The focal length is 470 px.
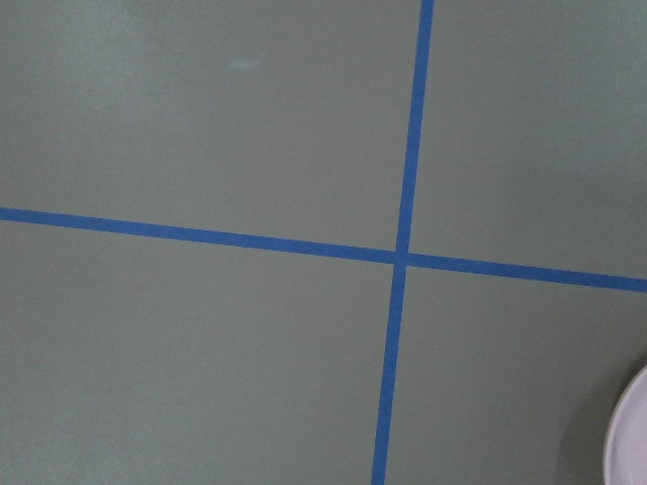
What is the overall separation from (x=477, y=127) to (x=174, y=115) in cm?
24.4

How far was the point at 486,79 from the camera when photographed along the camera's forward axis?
0.373 m

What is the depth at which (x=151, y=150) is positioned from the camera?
382 millimetres

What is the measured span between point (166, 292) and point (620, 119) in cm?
38.4

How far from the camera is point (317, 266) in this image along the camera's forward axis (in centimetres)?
37.1

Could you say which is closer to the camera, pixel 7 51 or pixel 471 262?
pixel 471 262

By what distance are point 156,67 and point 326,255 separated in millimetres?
209

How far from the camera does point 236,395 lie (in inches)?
14.50

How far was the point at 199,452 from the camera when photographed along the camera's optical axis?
1.205ft

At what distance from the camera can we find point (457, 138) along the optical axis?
37.2cm

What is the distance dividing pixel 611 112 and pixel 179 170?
13.61 inches

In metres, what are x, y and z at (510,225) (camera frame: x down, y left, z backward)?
(-0.015, -0.146, -0.366)

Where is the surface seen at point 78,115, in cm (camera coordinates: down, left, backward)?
(-10.6, 20.2, -38.6)

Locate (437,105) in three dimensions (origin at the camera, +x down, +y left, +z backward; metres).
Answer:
(-0.111, -0.091, -0.374)

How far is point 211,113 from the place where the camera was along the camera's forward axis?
0.382m

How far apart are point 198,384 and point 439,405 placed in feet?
0.618

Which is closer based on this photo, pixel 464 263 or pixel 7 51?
pixel 464 263

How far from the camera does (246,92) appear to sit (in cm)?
38.1

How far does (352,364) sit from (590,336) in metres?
0.184

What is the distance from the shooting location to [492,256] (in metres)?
0.366
